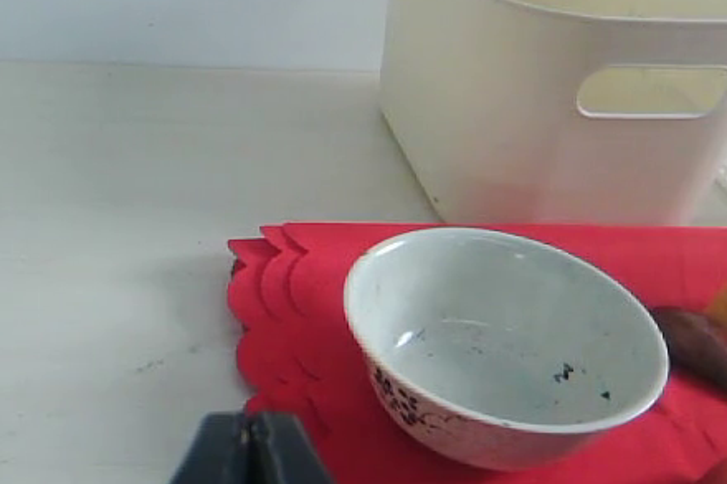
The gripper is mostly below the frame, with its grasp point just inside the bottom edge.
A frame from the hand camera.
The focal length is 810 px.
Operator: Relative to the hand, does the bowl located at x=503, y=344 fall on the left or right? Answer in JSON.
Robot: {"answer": "right"}
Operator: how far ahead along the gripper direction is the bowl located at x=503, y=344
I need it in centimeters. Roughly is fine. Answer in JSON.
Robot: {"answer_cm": 23}
